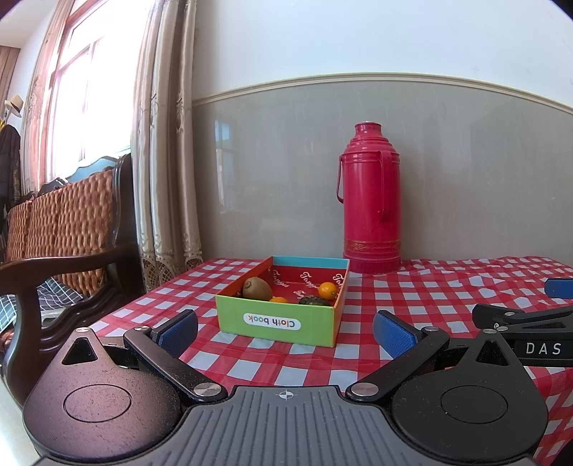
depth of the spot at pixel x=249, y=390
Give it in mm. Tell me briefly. The z-distance from the camera to the spot at pixel x=249, y=390 is 60 mm.
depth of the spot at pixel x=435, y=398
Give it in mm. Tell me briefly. The z-distance from the camera to the spot at pixel x=435, y=398 is 51 mm.
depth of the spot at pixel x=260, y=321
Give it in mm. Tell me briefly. The z-distance from the camera to the spot at pixel x=260, y=321 is 341 mm.
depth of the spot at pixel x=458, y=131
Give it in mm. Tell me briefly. The z-distance from the camera to the spot at pixel x=458, y=131 is 608 mm.
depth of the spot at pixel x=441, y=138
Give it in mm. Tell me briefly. The z-distance from the camera to the spot at pixel x=441, y=138 is 628 mm.
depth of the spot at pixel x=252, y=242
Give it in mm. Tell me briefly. The z-distance from the camera to the spot at pixel x=252, y=242 is 835 mm.
